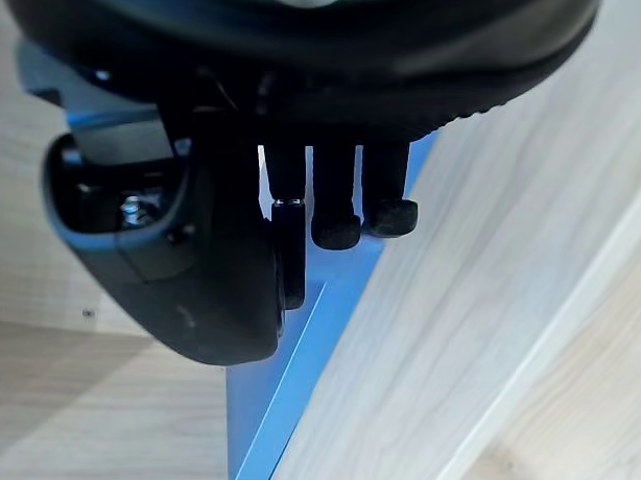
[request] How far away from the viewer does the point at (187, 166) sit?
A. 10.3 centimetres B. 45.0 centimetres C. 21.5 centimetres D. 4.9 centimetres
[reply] D
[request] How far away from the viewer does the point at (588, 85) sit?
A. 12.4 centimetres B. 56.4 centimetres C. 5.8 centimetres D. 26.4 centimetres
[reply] A
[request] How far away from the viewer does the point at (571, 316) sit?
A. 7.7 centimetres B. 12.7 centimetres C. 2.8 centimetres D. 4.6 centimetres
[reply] B
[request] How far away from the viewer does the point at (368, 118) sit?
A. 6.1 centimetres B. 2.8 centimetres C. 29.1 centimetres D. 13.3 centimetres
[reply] A
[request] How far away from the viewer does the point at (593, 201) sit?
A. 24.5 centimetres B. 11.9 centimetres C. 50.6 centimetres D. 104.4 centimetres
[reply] B
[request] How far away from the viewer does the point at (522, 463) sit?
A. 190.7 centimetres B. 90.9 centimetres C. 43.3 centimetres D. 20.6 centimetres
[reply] C
